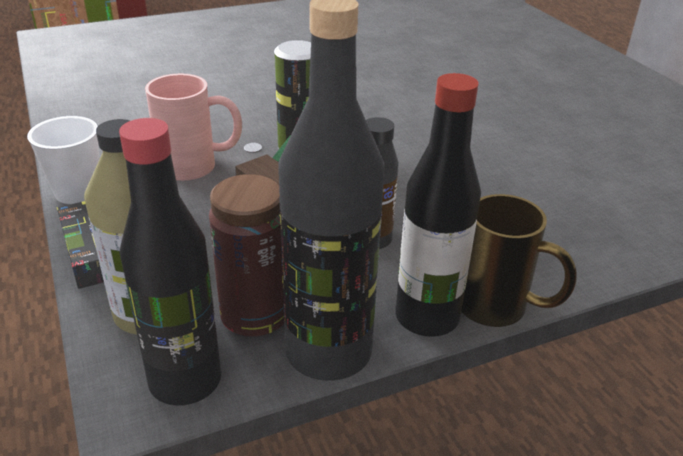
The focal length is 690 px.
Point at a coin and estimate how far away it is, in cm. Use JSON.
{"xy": [252, 147], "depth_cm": 87.8}
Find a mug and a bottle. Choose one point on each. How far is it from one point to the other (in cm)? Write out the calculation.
Mug: at (510, 261), depth ≈ 58.5 cm
Bottle: at (440, 216), depth ≈ 54.1 cm
Gap in the image plane ≈ 7.5 cm
Depth gap = 58.5 − 54.1 = 4.4 cm
Distance = √(gap in the image plane² + depth gap²) = √(7.5² + 4.4²) = 8.7 cm
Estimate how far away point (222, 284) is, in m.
0.583
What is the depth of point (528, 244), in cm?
57.7
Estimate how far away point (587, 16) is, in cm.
384.1
